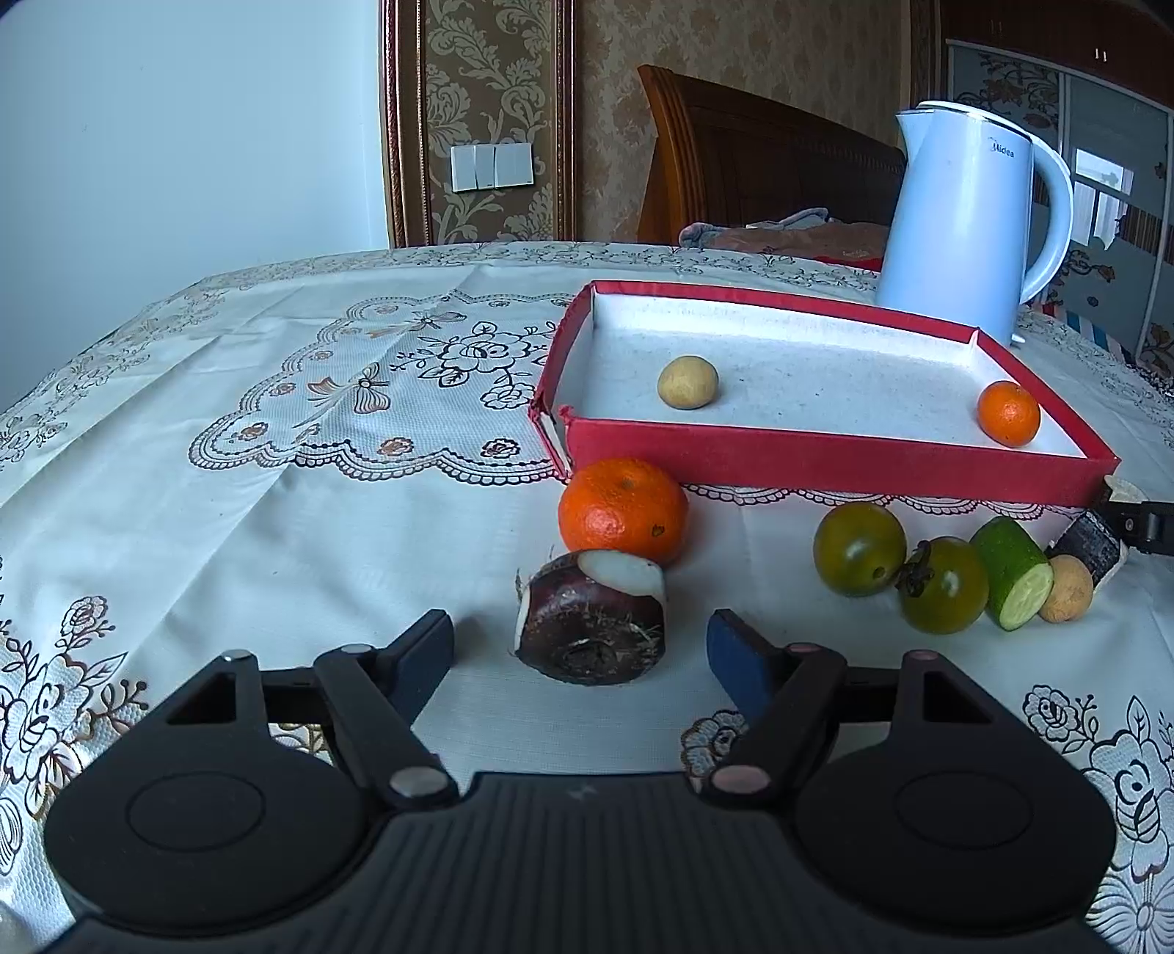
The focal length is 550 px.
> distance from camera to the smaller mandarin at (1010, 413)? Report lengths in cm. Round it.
approximately 25 cm
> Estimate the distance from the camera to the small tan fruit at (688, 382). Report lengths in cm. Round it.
approximately 27 cm
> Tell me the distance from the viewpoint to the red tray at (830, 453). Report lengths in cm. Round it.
approximately 21 cm
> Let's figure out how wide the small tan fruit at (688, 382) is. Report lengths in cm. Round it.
approximately 3 cm
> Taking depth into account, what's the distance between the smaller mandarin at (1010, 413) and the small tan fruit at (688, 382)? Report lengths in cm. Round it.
approximately 20 cm
